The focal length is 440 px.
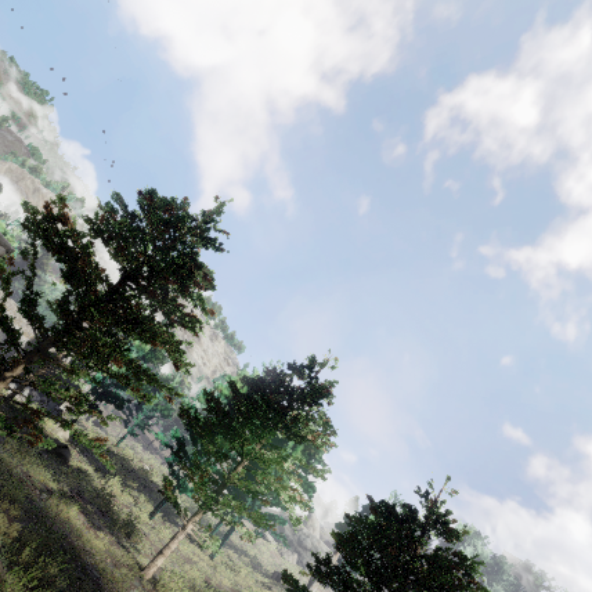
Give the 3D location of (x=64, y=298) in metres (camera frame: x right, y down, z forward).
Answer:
(-7.13, 0.07, 13.02)

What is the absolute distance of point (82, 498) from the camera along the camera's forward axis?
63.6 ft

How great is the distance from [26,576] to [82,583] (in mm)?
2811

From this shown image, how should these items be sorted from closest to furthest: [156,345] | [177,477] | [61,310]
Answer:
[156,345], [61,310], [177,477]

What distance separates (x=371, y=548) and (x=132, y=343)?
94.8ft

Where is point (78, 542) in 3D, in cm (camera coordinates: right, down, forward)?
(-750, 845, 1468)

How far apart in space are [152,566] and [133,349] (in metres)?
18.7

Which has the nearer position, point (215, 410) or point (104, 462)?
point (104, 462)

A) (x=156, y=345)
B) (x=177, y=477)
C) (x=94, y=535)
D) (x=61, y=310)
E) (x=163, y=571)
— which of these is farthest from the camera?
(x=177, y=477)

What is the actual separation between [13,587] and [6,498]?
542cm

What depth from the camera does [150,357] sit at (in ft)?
113

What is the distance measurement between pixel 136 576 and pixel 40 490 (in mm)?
4872

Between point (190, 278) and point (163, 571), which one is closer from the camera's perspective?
point (190, 278)

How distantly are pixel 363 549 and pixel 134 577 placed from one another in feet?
34.4

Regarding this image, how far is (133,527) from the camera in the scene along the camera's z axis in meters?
19.5

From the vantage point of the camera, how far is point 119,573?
14939 mm

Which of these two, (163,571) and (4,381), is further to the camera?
(163,571)

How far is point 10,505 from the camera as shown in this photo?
43.8 feet

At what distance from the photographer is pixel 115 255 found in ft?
39.5

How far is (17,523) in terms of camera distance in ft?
38.8

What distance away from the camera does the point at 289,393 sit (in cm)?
1988

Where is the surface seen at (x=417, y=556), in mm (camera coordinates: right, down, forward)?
(2776, 6120, 10712)

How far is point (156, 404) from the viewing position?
137 ft
